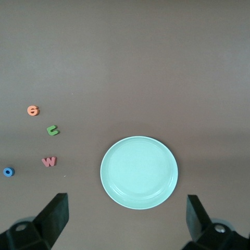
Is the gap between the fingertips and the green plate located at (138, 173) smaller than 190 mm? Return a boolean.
false
